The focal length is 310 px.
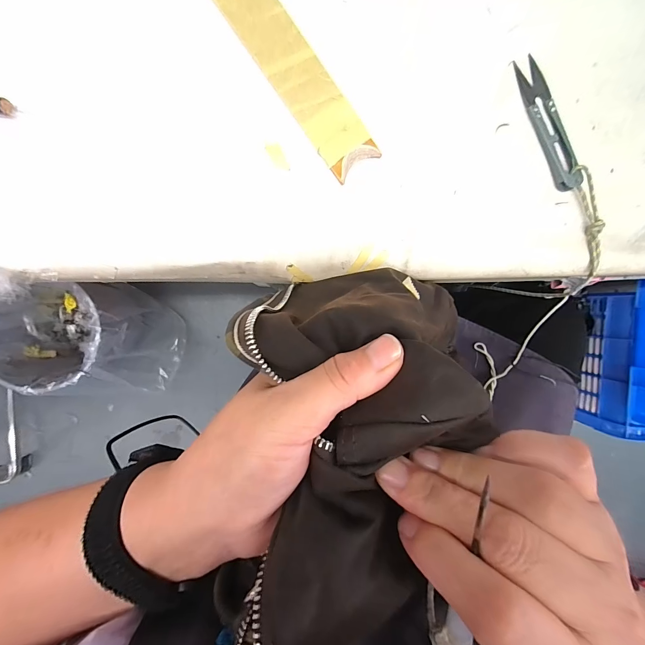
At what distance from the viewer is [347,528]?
121mm

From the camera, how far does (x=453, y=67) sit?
0.24 meters

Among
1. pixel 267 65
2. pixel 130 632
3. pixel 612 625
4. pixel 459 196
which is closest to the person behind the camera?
pixel 612 625

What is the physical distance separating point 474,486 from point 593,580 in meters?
0.04

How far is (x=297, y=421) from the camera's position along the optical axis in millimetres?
122

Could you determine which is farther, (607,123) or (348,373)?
(607,123)

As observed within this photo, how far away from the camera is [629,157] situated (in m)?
0.25

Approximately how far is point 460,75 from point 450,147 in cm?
5.6

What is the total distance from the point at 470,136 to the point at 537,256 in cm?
10.6

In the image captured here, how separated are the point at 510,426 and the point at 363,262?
0.30 meters

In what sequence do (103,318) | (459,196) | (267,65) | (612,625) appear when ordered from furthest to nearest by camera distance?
(103,318) → (459,196) → (267,65) → (612,625)

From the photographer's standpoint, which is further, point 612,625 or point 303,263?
point 303,263

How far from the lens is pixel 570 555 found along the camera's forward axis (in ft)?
0.34

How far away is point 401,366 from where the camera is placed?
13.4 cm

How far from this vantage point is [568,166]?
240 mm

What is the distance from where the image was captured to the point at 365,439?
0.13m

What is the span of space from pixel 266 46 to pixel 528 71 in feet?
0.64

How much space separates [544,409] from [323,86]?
0.41m

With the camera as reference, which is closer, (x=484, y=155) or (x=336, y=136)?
(x=336, y=136)

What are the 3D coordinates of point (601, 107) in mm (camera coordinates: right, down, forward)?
(222, -171, 249)

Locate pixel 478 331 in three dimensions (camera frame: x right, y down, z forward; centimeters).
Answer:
(21.3, 1.2, 42.6)

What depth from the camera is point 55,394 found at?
3.191ft

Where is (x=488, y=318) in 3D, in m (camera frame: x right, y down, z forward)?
(0.244, -0.006, 0.460)
